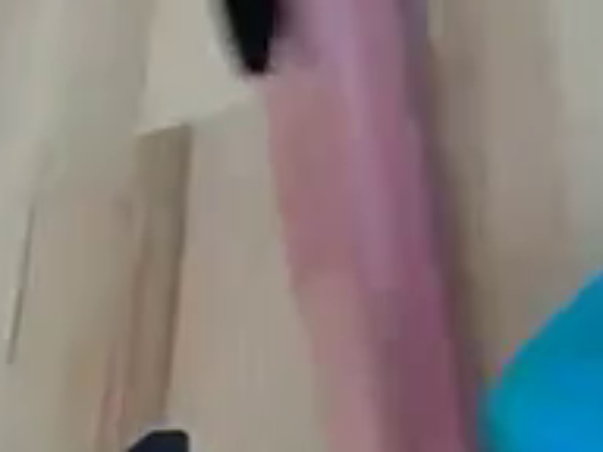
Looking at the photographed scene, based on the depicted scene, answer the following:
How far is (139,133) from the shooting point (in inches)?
12.64

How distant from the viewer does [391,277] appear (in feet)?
0.375

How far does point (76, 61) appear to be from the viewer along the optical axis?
0.347 meters

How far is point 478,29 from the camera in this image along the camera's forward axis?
288mm

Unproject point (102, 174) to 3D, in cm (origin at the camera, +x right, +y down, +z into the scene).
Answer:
(-6.2, -1.6, 32.0)

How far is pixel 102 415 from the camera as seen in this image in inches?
11.03

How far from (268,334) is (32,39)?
0.154 meters

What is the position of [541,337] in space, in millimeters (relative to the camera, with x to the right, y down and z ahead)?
(49, 23, 207)

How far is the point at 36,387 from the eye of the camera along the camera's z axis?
29.4 cm

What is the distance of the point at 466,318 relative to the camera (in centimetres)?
25.1

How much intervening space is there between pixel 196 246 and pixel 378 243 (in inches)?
7.25

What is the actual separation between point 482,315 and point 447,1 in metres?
0.098

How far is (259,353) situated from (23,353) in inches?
3.06

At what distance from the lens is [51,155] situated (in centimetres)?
33.3

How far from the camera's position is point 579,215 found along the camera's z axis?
251 mm

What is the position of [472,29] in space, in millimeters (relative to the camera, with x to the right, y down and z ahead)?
(48, -54, 289)
